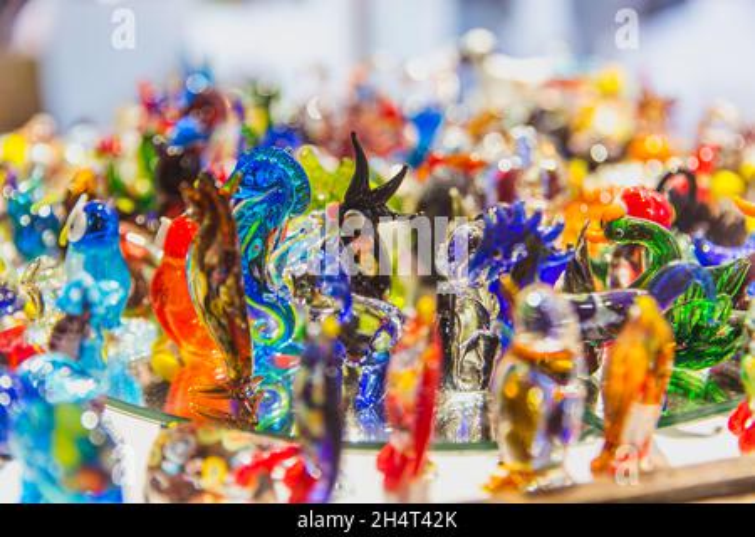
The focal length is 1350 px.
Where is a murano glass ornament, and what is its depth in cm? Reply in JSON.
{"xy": [257, 239], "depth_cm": 30.0}
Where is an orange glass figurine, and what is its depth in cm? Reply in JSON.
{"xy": [185, 324], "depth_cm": 31.2}
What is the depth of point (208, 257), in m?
0.277
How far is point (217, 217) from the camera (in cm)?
27.4
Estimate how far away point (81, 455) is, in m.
0.251
